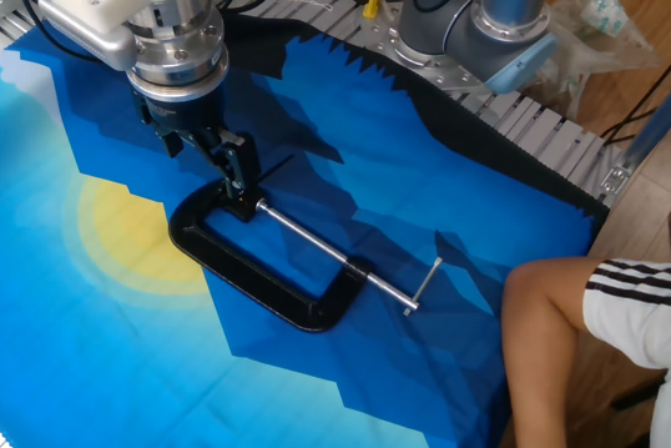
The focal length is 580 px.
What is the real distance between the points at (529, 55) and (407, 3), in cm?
22.5
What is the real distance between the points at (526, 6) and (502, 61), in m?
0.097
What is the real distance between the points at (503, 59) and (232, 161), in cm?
50.7
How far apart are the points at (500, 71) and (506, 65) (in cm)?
1.3
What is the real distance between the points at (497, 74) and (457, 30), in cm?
9.4
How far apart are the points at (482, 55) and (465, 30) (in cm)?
4.9
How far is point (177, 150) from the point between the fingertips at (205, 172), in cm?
4.3
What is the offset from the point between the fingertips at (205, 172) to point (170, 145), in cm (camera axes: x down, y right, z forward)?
-3.0, -3.7, -0.7
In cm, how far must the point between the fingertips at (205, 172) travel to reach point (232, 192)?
5.2
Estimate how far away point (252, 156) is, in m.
0.556
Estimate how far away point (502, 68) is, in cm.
86.1
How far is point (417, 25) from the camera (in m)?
0.948
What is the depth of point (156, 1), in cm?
41.2
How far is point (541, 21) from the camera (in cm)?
81.0
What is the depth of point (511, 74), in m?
0.854
